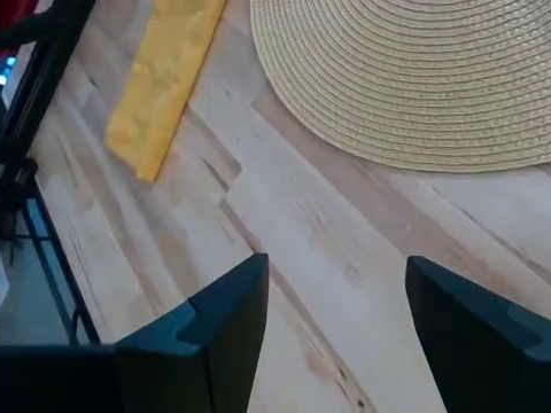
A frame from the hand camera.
Question: Estimate how far from the lens the spot at (x=274, y=130) is. Reply in plain English.
Answer: The depth of the spot at (x=274, y=130) is 30.9 cm.

Question: Please estimate how far the spot at (x=546, y=302) lies from the spot at (x=231, y=117). Reply in plain English.
Answer: The Euclidean distance from the spot at (x=546, y=302) to the spot at (x=231, y=117) measures 27.5 cm.

Question: What distance is the spot at (x=207, y=351) from the camera at? Reply in plain English.
Answer: The photo places the spot at (x=207, y=351) at a depth of 5.7 cm.

Question: Can you tell me which is farther away, the spot at (x=370, y=359) or the spot at (x=16, y=269)? Reply in plain English.
Answer: Of the spot at (x=370, y=359) and the spot at (x=16, y=269), the camera is farther from the spot at (x=16, y=269).

Question: Depth of the spot at (x=545, y=63) from the viewer? Reply in plain English.
Answer: Along the camera's viewing axis, the spot at (x=545, y=63) is 19.0 cm out.

Question: Depth reading at the spot at (x=546, y=302)? Reply in plain English.
Answer: The spot at (x=546, y=302) lies at roughly 18.0 cm from the camera.

Question: Give me the depth of the spot at (x=231, y=117). Reply in plain English.
Answer: In this image, the depth of the spot at (x=231, y=117) is roughly 34.3 cm.

